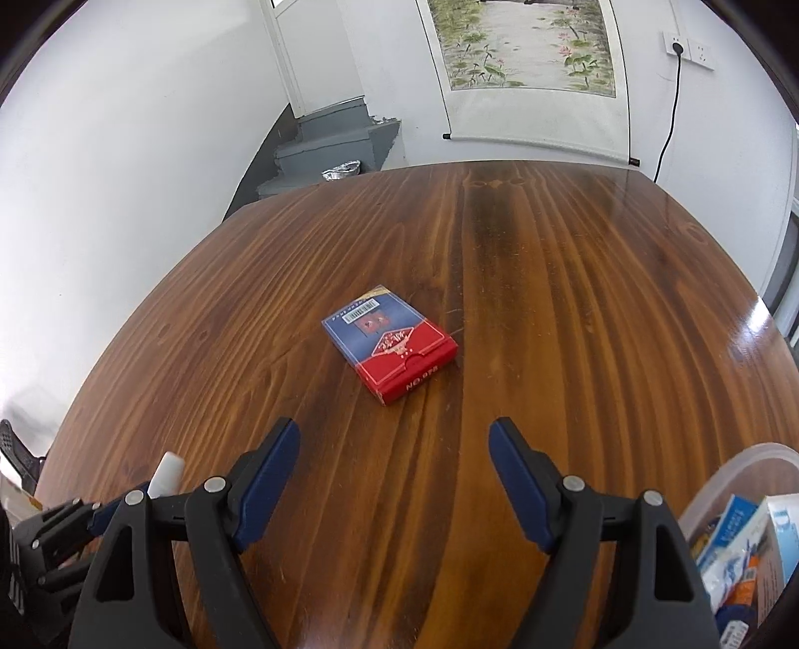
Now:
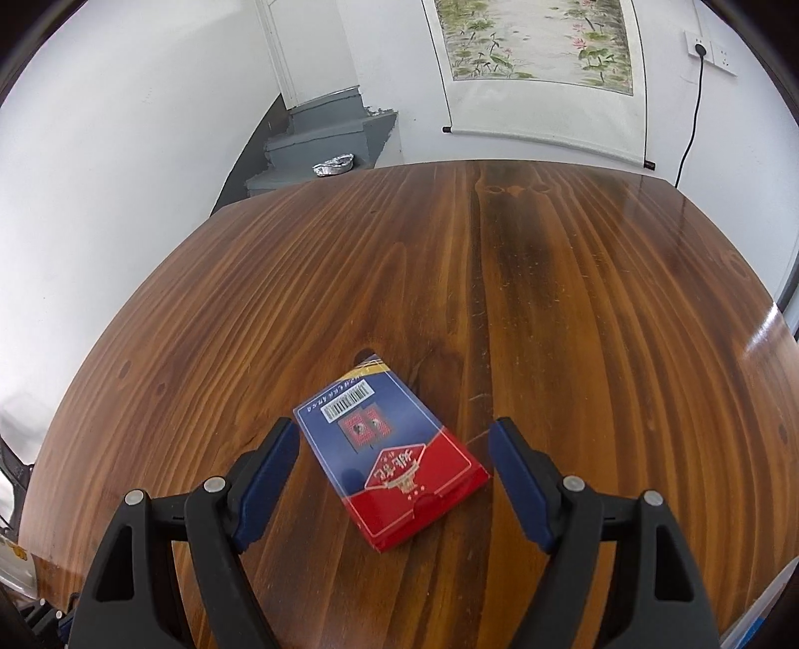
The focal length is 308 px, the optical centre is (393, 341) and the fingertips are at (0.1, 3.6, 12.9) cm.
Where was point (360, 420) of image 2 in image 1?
[370, 319]
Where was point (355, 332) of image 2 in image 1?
[366, 280]
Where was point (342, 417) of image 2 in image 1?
[357, 319]
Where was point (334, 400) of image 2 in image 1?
[352, 311]
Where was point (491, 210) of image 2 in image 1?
[473, 199]
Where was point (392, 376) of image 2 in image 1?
[392, 295]
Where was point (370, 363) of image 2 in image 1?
[377, 289]
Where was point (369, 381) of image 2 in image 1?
[376, 298]
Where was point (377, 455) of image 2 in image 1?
[380, 336]
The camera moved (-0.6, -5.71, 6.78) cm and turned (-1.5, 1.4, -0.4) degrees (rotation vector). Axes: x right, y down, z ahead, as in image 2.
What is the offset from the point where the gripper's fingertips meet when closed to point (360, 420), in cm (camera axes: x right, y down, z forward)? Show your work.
In image 1: (370, 319)
Lens distortion: small
With the camera's turn undone = (370, 319) rotated by (1.5, -1.4, 0.4) degrees = (363, 311)
Parallax in y = 311 - 420 = -109 px
Pixels from centre = 311 - 341 = -30 px
Depth = (focal length * move down - pixels from centre * move ahead) / parallax = (308 * (-5.71) - (-30) * 6.78) / (-109) = (-1758.68 - (-203.4)) / (-109) = -1555.28 / (-109) = 14.3 cm
Right of the camera = (x - centre x) * depth / focal length = (360 - 393) * 14.3 / 308 = -1.5 cm
Down from the camera = (y - centre y) * depth / focal length = (420 - 341) * 14.3 / 308 = 3.7 cm
From the fingertips = (right, down, depth) - fingertips = (-1.5, 3.7, 14.3) - (0.1, 3.6, 12.9) = (-1.6, 0.1, 1.4) cm
Would the fingertips close on that exact spot? maybe
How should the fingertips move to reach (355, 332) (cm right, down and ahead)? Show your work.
In image 1: (366, 280)
Lens distortion: small
With the camera's turn undone = (366, 280) rotated by (1.5, -1.4, 0.4) degrees = (359, 271)
Parallax in y = 271 - 332 = -61 px
Pixels from centre = 271 - 341 = -70 px
Depth = (focal length * move down - pixels from centre * move ahead) / parallax = (308 * (-5.71) - (-70) * 6.78) / (-61) = (-1758.68 - (-474.6)) / (-61) = -1284.08 / (-61) = 21.1 cm
Right of the camera = (x - centre x) * depth / focal length = (355 - 393) * 21.1 / 308 = -2.6 cm
Down from the camera = (y - centre y) * depth / focal length = (332 - 341) * 21.1 / 308 = -0.6 cm
From the fingertips = (right, down, depth) - fingertips = (-2.6, -0.6, 21.1) - (0.1, 3.6, 12.9) = (-2.7, -4.2, 8.2) cm
Would the fingertips close on that exact spot? no
